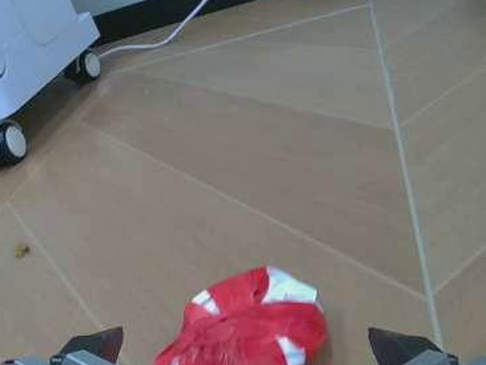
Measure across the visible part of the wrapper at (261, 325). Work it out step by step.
Real span ≈ 7.4 cm
Edges: (181, 325), (326, 325)
Apparent span = 326 - 181 = 145 px
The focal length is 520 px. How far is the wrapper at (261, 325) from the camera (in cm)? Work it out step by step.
Depth = focal length * real span / apparent span = 520 * 7.4 / 145 = 26.5 cm
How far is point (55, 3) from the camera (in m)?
0.759
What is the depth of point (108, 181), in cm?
52.6
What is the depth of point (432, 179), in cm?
36.2
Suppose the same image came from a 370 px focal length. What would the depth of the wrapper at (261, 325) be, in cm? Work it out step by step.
Depth = focal length * real span / apparent span = 370 * 7.4 / 145 = 18.9 cm
